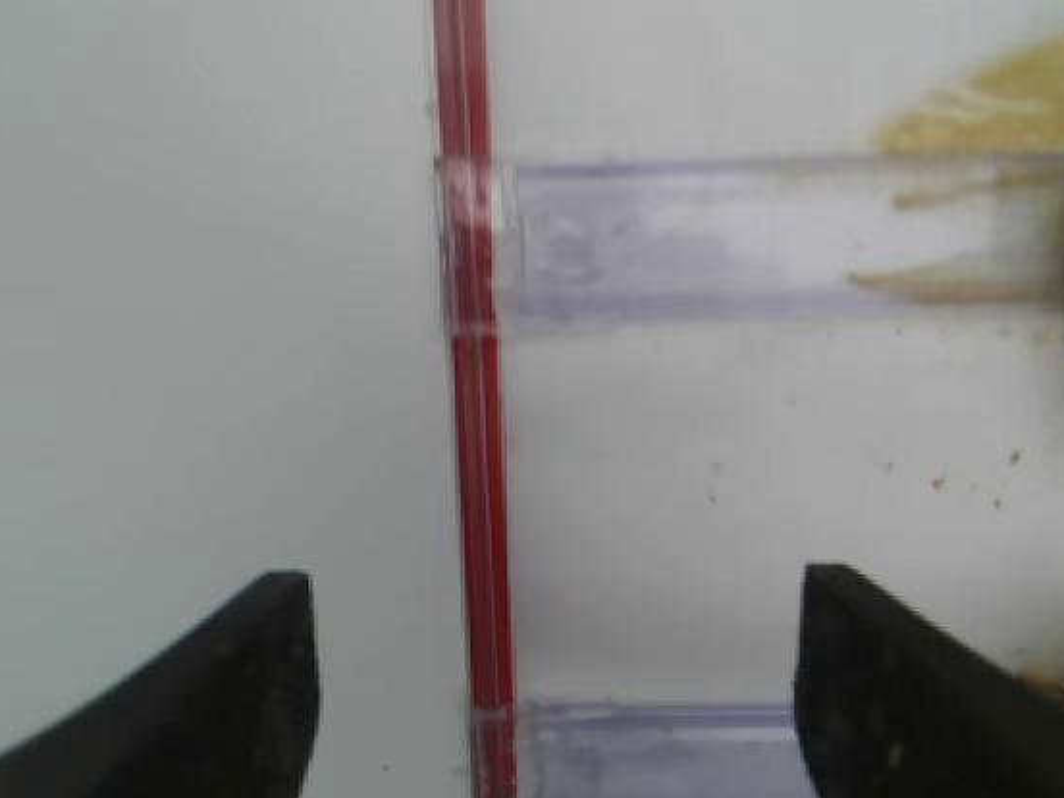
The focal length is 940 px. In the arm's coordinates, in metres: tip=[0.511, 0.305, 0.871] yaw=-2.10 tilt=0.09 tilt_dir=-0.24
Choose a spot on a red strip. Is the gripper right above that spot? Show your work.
Red strip: at (477, 484)
Going straight down, the gripper lands at: (561, 413)
Error right in the image ≈ -0.020 m
Error up in the image ≈ -0.017 m
Image right, in the arm's axes = (cos(yaw), sin(yaw)) = (cos(-2.10), sin(-2.10)) = (-0.505, -0.863)
Image up, in the arm's axes = (-sin(yaw), cos(yaw)) = (0.863, -0.505)
Move = error right × image right + error up × image up = -0.020 × (-0.505, -0.863) + (-0.017) × (0.863, -0.505) = (-0.005, 0.026) m
New position = tip + move = (0.511, 0.305) + (-0.005, 0.026) = (0.506, 0.331) m
Length of the move = √((-0.005)² + 0.026²) = 0.026 m
Lined up (within 0.02 m)? 0.026 ≥ 0.02, so no
